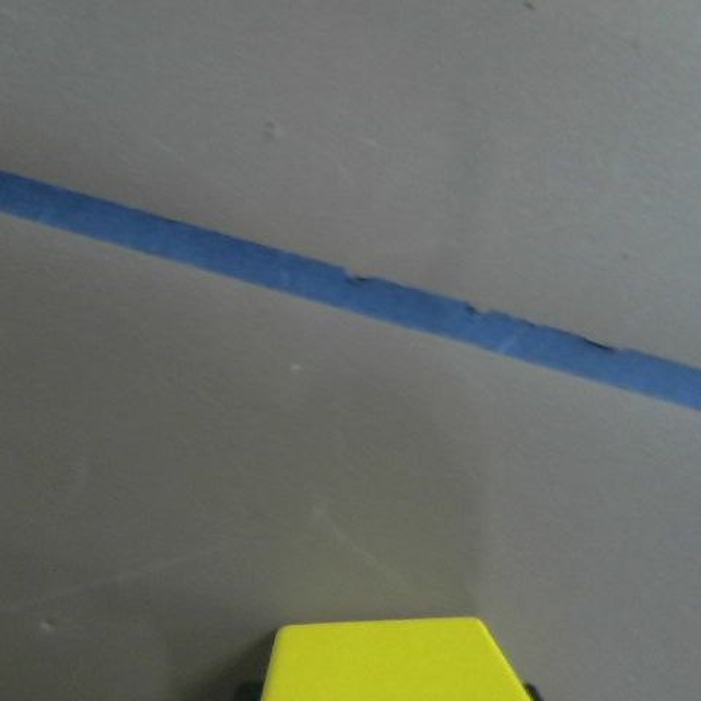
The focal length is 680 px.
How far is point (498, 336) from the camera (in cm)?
16.5
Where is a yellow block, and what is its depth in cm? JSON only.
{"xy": [421, 657], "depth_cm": 14.1}
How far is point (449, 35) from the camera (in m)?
0.17
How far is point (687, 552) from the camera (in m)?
0.16
